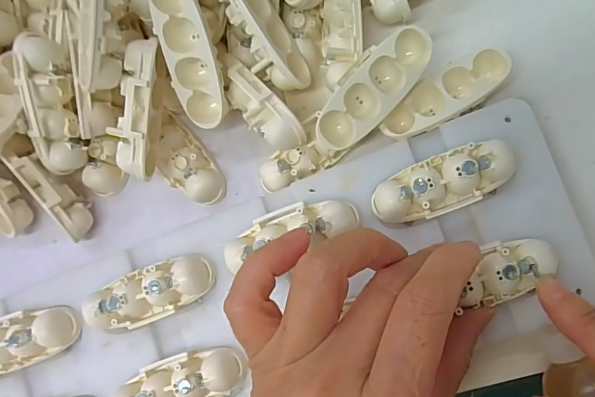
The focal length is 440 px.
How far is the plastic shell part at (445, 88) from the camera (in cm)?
20.5
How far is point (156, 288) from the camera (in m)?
0.20
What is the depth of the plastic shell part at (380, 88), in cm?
19.8
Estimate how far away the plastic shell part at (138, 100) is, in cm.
20.7
